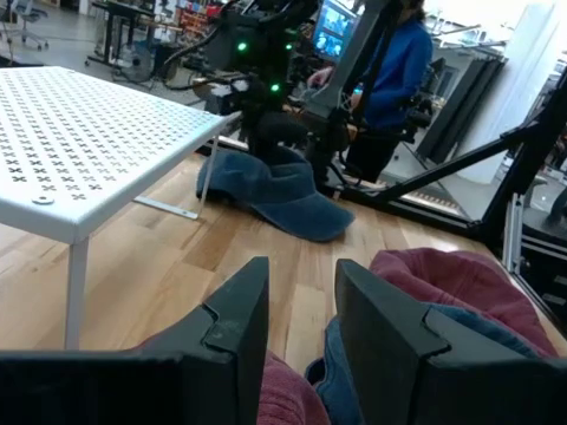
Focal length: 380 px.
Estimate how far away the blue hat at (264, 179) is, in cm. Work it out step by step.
Real size ~ 23.3 cm
Endpoints: (215, 157), (352, 220)
Apparent size = sqrt((352 - 215)**2 + (220 - 157)**2) = 151 px
Depth = focal length * real size / apparent size = 380 * 23.3 / 151 = 58.6 cm
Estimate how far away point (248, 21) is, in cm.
49.6
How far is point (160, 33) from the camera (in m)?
4.22
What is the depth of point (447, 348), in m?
0.06
